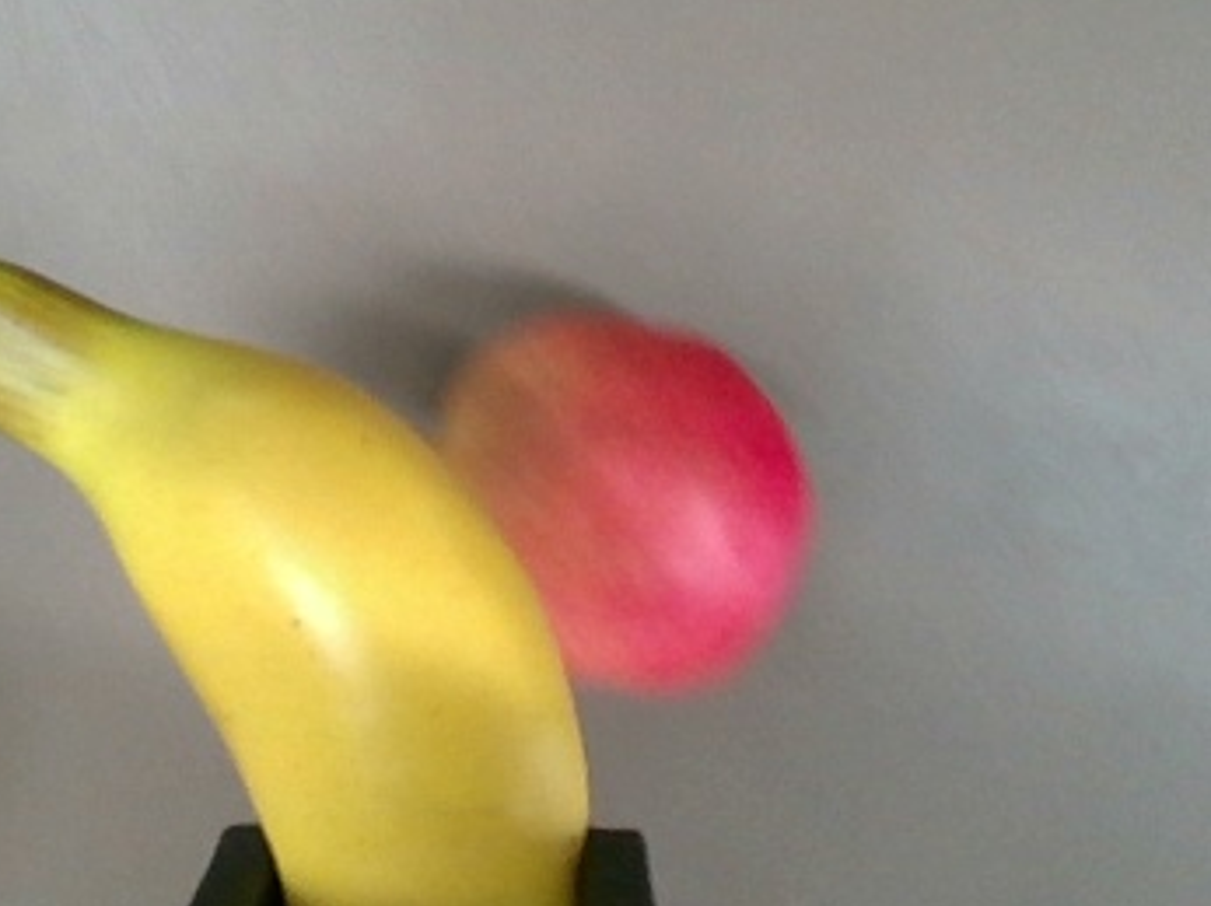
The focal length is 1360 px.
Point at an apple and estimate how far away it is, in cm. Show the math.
Pixel: (638, 473)
Edges: (543, 317), (744, 661)
Apparent span = √((744 − 543)² + (661 − 317)²) = 398 px
Real span ≈ 7.9 cm
Distance from the camera = focal length × real span ÷ apparent span = 1360 × 7.9 ÷ 398 = 27.0 cm
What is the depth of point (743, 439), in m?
0.255
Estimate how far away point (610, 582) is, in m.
0.248
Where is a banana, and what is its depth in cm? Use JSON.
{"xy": [351, 624], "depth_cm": 14.0}
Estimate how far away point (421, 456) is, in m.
0.154
